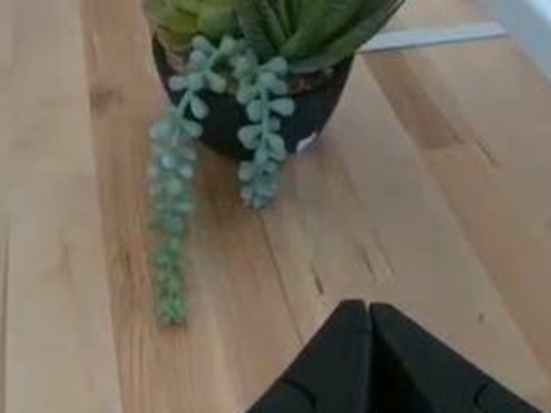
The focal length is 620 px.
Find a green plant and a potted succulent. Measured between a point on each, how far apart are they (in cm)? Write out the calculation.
Green plant: at (316, 8), depth ~ 26.3 cm
Potted succulent: at (261, 36), depth ~ 27.2 cm
Gap across the image ~ 2.6 cm
Depth gap = 27.2 - 26.3 = 0.9 cm
Straight-line distance = sqrt(gap across the image**2 + depth gap**2) = sqrt(2.6**2 + 0.9**2) = 2.8 cm
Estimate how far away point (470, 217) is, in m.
0.321
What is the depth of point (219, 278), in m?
0.286
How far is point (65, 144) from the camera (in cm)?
33.6
